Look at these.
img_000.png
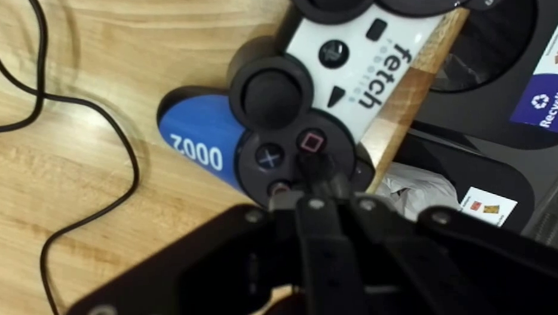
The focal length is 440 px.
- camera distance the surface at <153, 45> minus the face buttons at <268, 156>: 3 centimetres
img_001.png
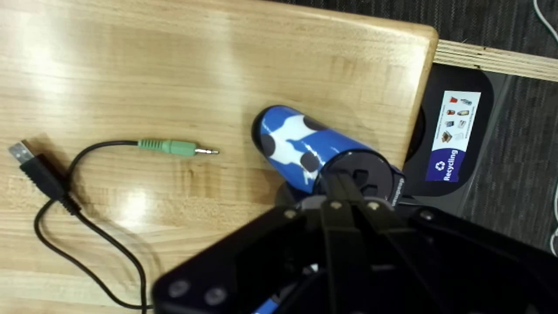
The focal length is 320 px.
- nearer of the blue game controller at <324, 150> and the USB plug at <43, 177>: The blue game controller
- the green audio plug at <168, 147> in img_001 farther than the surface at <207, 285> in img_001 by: 12 centimetres
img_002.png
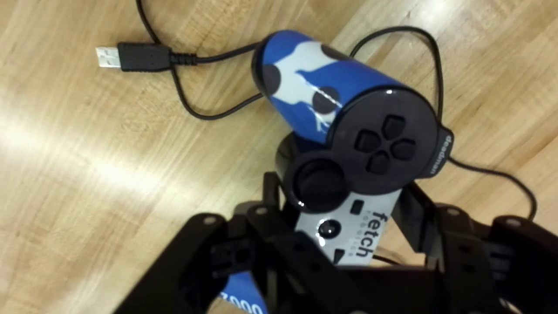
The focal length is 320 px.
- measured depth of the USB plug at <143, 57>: 19 centimetres
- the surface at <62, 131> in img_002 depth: 22 centimetres
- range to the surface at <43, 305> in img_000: 28 centimetres
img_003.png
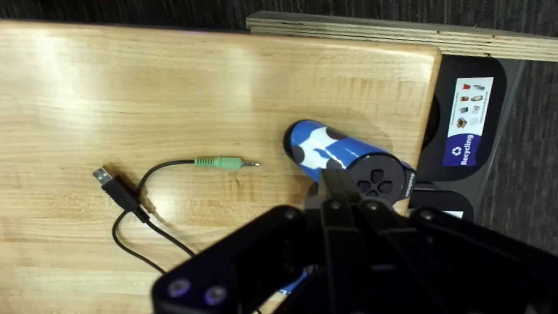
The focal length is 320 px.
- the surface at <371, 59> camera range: 23 centimetres
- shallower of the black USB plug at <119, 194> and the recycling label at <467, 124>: The black USB plug
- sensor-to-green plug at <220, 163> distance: 25 centimetres
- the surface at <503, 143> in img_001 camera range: 130 centimetres
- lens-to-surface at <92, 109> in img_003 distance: 24 centimetres
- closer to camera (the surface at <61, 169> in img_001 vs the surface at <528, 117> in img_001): The surface at <61, 169> in img_001
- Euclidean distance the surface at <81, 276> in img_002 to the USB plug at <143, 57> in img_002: 20 centimetres
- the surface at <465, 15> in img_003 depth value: 114 centimetres
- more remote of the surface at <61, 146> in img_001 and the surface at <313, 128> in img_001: The surface at <61, 146> in img_001
